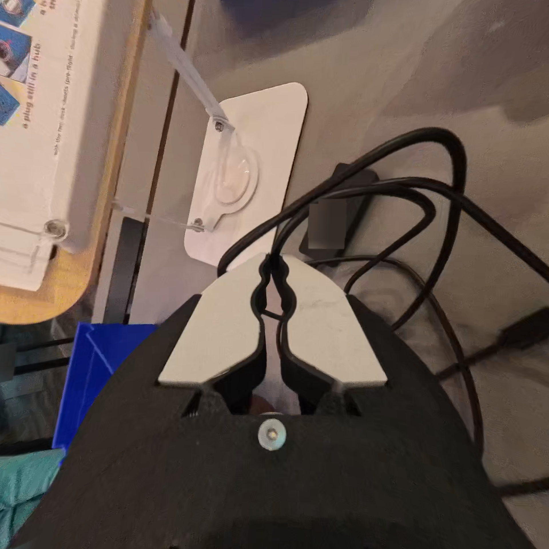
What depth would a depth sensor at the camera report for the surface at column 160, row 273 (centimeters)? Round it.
40 centimeters.
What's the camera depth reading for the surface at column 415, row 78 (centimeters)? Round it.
19 centimeters.
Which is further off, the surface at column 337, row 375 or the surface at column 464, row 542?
The surface at column 337, row 375.
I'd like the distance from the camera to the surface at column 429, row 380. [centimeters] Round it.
6 centimeters.
